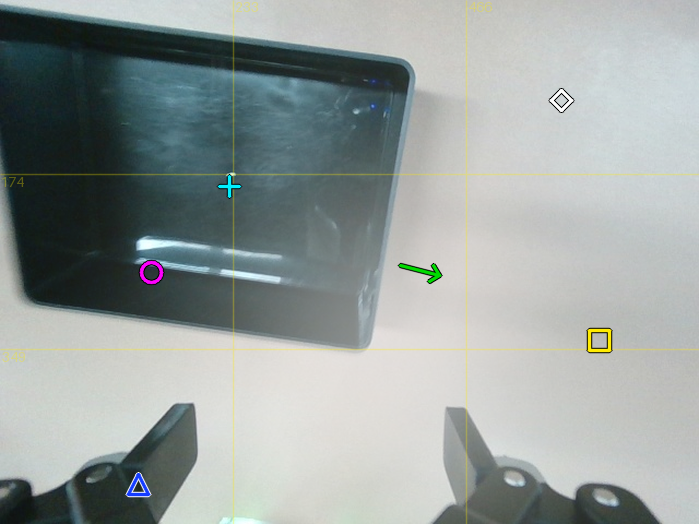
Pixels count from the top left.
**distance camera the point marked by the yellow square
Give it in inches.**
18.6 in

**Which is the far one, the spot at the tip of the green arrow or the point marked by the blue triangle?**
The spot at the tip of the green arrow

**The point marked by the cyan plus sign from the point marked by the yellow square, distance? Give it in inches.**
17.3 in

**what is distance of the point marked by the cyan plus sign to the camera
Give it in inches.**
17.2 in

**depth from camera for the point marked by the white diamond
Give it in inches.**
15.3 in

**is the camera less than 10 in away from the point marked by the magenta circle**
Nope

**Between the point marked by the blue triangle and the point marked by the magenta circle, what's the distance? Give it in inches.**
15.5 in

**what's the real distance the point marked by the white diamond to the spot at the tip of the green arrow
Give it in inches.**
8.0 in

